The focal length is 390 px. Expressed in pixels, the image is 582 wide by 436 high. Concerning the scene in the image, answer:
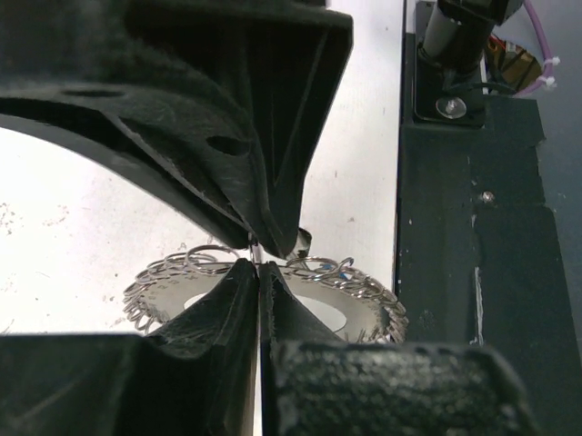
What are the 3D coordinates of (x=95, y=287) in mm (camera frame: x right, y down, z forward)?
(-162, 58, 316)

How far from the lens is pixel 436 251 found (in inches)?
13.32

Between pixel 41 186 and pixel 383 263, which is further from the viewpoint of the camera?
pixel 41 186

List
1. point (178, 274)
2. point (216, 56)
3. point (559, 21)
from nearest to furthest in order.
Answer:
point (216, 56) → point (178, 274) → point (559, 21)

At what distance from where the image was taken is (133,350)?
3.5 centimetres

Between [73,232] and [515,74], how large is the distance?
0.488m

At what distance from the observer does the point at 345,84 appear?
436mm

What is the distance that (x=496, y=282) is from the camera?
0.326m

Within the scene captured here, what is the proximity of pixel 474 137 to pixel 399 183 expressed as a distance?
0.320 ft

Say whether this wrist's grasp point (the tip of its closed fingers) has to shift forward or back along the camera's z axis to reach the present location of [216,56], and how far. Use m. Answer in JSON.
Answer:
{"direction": "back", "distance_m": 0.082}

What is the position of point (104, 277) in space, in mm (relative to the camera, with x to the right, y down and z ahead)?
(-157, 50, 321)

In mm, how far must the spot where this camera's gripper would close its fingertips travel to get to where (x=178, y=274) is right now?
41

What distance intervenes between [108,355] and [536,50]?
56.5cm

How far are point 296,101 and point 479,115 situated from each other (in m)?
0.369

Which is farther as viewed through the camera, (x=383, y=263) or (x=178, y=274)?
(x=383, y=263)

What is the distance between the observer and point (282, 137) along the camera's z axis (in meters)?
0.107

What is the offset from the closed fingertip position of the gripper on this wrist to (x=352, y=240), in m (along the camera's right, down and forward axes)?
(0.065, 0.000, 0.194)

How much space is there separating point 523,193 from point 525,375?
162 millimetres

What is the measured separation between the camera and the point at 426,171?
1.244 ft

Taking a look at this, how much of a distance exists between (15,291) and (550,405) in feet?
1.376

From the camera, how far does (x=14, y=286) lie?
0.315m

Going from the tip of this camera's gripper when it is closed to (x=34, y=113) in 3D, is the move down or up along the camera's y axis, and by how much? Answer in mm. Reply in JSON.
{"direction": "up", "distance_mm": 38}

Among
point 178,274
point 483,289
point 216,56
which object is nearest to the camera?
point 216,56

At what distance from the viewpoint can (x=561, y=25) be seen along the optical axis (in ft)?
1.598

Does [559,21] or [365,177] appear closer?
[365,177]

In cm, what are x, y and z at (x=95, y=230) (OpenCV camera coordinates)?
(-17.4, 1.1, 34.2)

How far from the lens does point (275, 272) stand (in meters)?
0.125
